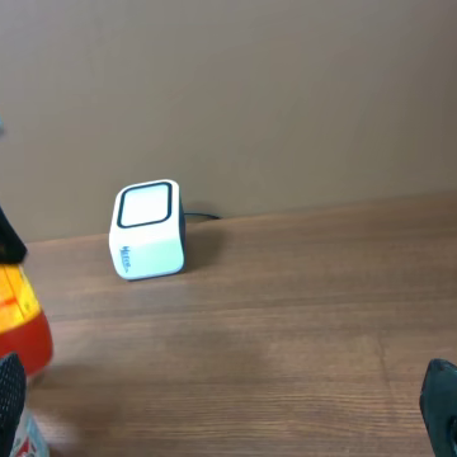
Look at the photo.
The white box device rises 0.086 m from the work surface.
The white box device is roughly 0.095 m across.
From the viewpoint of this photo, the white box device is 0.508 m away.
